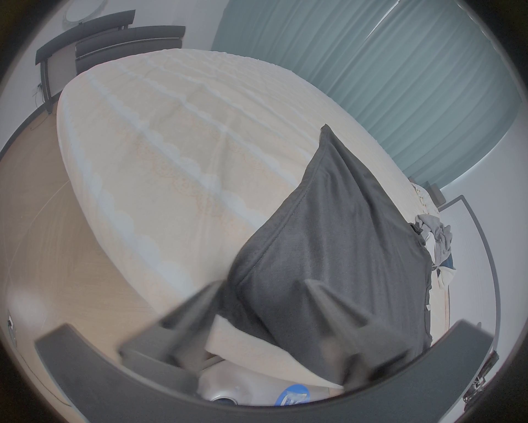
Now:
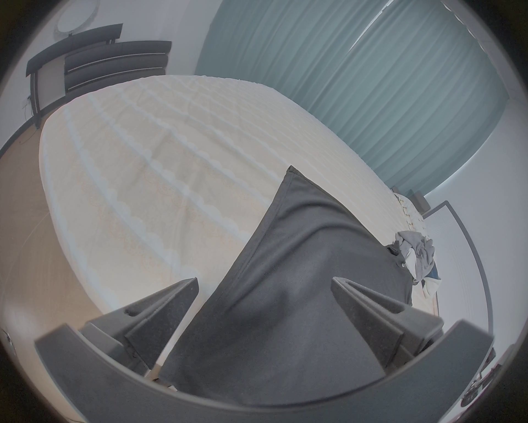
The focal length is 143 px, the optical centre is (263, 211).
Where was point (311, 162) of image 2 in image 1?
[337, 133]
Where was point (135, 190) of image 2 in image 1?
[170, 122]
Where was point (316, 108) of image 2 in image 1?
[333, 93]
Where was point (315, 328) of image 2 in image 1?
[361, 284]
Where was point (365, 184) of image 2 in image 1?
[385, 166]
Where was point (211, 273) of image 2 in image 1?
[255, 203]
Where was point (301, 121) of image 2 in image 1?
[321, 101]
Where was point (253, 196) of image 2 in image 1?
[290, 144]
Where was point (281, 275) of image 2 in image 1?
[326, 218]
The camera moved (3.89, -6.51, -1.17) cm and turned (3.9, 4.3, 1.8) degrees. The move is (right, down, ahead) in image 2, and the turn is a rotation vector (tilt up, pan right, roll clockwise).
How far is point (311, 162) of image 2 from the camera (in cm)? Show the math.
Same point in image 1: (337, 133)
Lens distortion: too large to triangulate
Depth by eye ≈ 40.8 cm
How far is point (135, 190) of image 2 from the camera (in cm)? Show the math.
Same point in image 1: (170, 122)
Lens distortion: too large to triangulate
Depth by eye ≈ 14.2 cm
